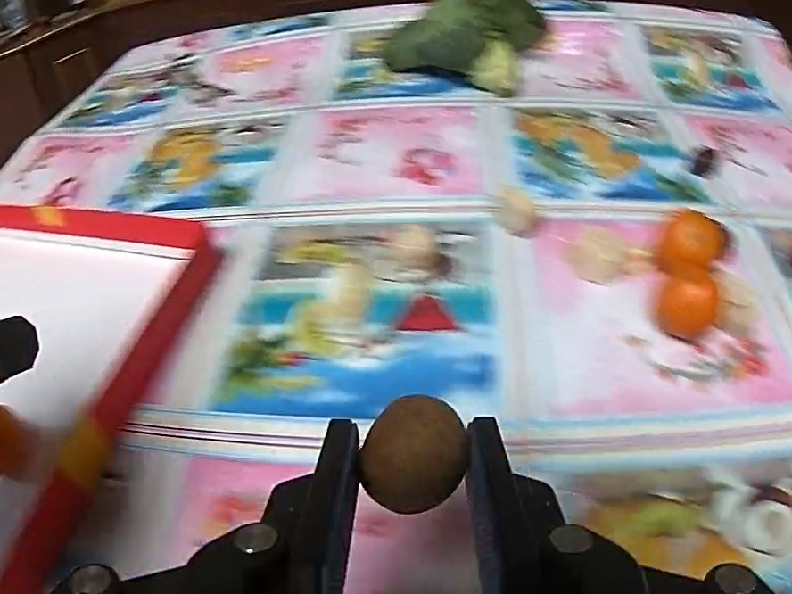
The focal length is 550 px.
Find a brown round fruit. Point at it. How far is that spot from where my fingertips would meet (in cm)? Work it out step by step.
Where the fingertips would meet: pixel (412, 450), depth ≈ 12.9 cm
Brown round fruit: pixel (415, 466), depth ≈ 10.9 cm
Forward = object depth - fingertip depth = 10.9 - 12.9 = -2.0 cm
Right of the fingertips ≈ 0.0 cm
Down from the fingertips ≈ -0.2 cm
Total distance = √(forward² + right² + down²) = √((-2.0)² + 0.0² + (-0.2)²) = 2.0 cm
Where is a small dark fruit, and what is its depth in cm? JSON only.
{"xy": [706, 161], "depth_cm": 30.6}
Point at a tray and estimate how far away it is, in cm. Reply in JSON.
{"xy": [147, 326], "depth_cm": 21.7}
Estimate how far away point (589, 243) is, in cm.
27.0
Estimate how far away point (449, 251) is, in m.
0.273
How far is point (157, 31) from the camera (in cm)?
116.3
